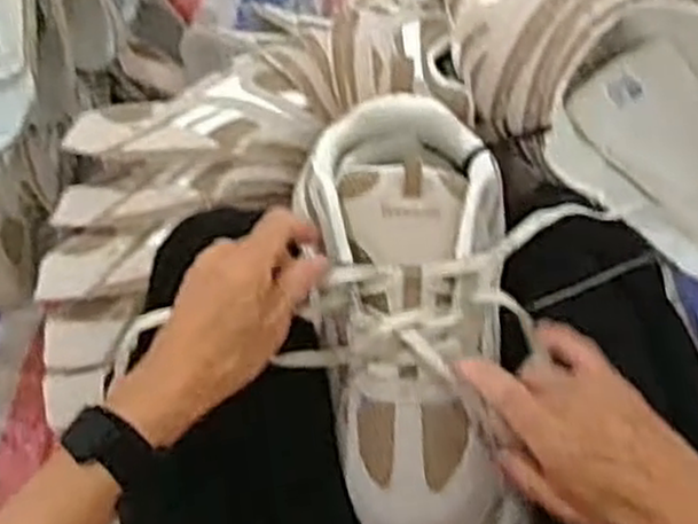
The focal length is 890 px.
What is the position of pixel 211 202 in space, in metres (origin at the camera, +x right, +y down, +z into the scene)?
(-0.101, -0.046, 0.650)

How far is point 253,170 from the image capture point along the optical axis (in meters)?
0.640

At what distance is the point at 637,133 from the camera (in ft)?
2.063

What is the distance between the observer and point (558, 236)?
589mm

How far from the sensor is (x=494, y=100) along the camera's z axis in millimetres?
585

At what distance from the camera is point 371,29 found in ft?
2.025

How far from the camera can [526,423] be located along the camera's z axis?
451 millimetres

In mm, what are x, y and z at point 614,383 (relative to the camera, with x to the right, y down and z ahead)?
(137, 60, 478)

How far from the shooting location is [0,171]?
2.706 feet

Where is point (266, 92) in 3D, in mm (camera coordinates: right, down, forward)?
(-64, -133, 672)

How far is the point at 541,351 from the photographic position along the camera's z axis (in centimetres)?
52.1

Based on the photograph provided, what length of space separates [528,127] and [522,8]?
78mm

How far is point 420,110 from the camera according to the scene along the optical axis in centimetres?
55.6
